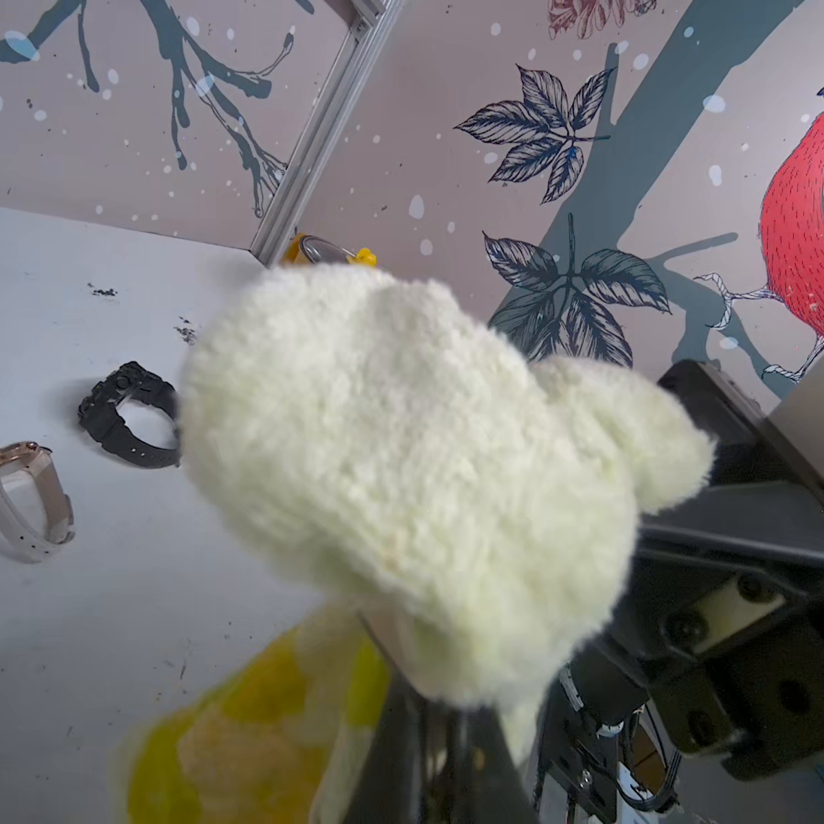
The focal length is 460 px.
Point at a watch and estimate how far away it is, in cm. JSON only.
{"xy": [26, 456], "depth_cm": 28.9}
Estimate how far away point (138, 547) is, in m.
0.310
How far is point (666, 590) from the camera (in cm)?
12.2
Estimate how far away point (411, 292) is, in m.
0.077
